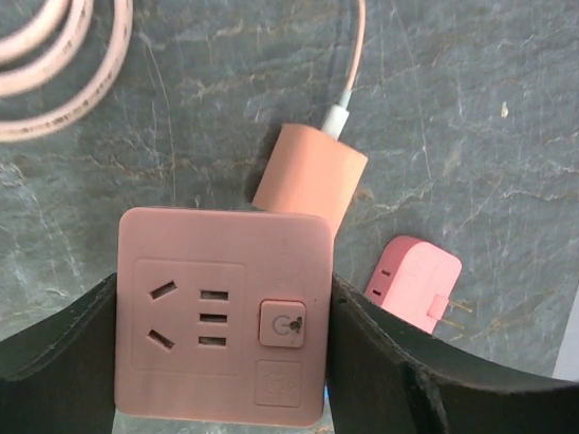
Q1. Which object, the spot at pixel [405, 20] or the spot at pixel [282, 215], has more distance to the camera?
A1. That would be the spot at pixel [405, 20].

Q2. Which object, the spot at pixel [263, 58] or the spot at pixel [474, 302], has more distance to the camera?
A2. That would be the spot at pixel [474, 302].

Q3. Which object, the spot at pixel [0, 276] or the spot at pixel [460, 18], has more distance to the camera?
A3. That would be the spot at pixel [460, 18].

Q4. From where this photo was taken, how far away is the spot at pixel [449, 237]? [centimetres]
A4. Looks like 31.0 cm.

